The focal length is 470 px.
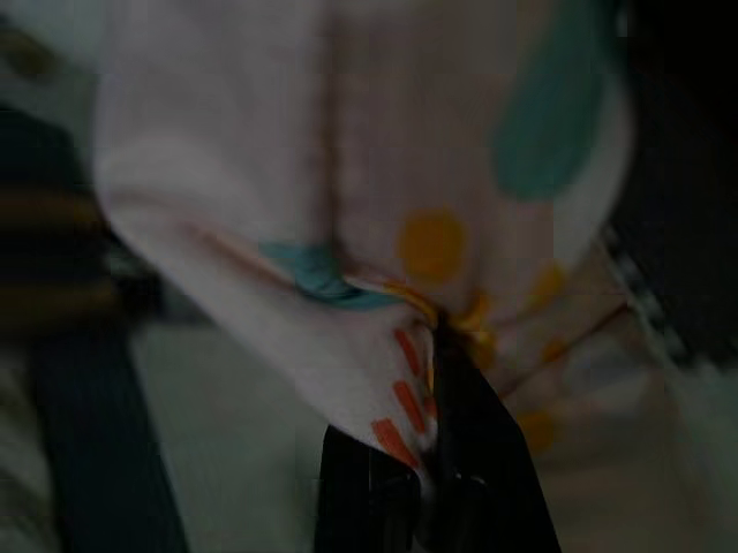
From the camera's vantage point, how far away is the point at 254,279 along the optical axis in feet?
0.224

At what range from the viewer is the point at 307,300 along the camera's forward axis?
7.1 centimetres

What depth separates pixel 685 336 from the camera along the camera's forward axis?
10.3 cm

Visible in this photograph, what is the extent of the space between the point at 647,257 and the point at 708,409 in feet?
0.133

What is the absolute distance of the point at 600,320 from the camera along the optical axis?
0.343ft

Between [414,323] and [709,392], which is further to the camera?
[709,392]

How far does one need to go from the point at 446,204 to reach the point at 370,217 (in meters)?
0.012

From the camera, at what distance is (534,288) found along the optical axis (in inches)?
3.63

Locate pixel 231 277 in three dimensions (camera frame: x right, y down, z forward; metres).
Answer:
(-0.020, 0.001, 0.066)

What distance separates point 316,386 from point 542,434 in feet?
0.234

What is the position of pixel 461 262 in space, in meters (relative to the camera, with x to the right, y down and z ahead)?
(0.015, -0.001, 0.076)

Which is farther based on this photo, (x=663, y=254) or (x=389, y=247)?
(x=663, y=254)

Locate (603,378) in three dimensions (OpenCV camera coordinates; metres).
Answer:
(0.053, 0.024, 0.106)

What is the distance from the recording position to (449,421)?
0.223ft

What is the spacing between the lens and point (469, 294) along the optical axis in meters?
0.079

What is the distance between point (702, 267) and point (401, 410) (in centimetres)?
8.0

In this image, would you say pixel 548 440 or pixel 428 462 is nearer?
pixel 428 462

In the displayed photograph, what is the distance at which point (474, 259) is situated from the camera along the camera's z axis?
0.077 metres

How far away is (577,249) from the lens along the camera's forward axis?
3.72 inches
